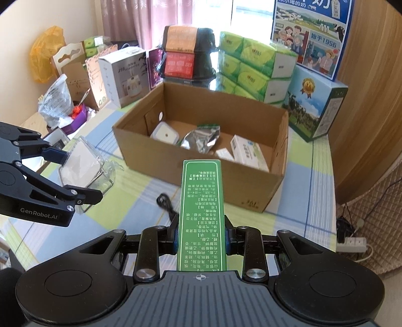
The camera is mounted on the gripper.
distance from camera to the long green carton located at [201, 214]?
~11.2 cm

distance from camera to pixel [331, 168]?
~46.1 cm

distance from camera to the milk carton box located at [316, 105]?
~43.2 cm

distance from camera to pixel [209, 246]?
~9.9 cm

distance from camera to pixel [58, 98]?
~89.9 cm

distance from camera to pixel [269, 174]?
~28.0 cm

